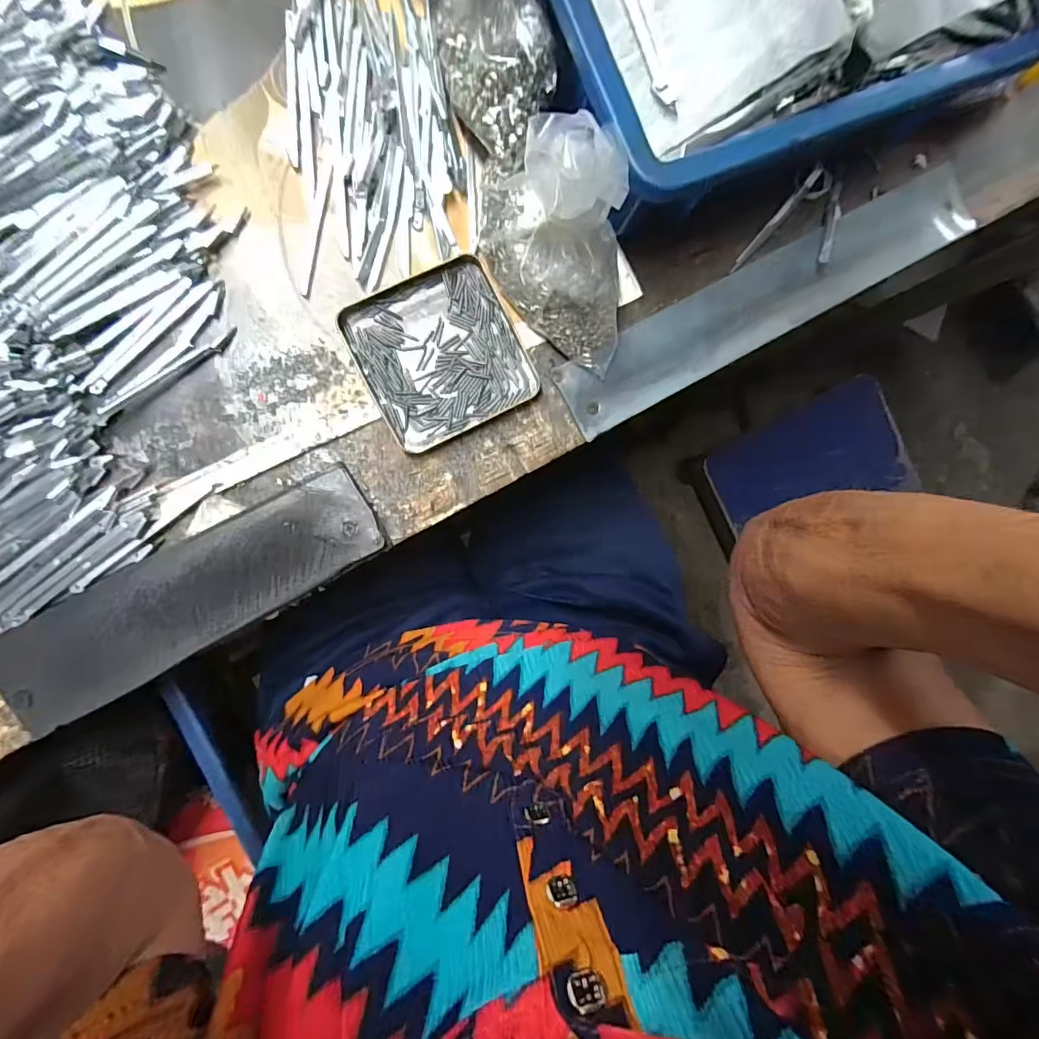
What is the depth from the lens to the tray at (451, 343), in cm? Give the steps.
Opposite edges: (401, 282), (474, 429)
Physical span parallel to the image plane ≈ 10.3 cm
Apparent span = √((474 − 401)² + (429 − 282)²) = 164 px
Focal length ≈ 490 px
Distance = focal length × physical span / apparent span = 490 × 10.3 / 164 = 30.8 cm
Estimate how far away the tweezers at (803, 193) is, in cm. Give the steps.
Opposite edges: (824, 165), (732, 272)
Physical span parallel to the image plane ≈ 9.7 cm
Apparent span = √((824 − 732)² + (272 − 165)²) = 141 px
Distance = focal length × physical span / apparent span = 490 × 9.7 / 141 = 33.7 cm
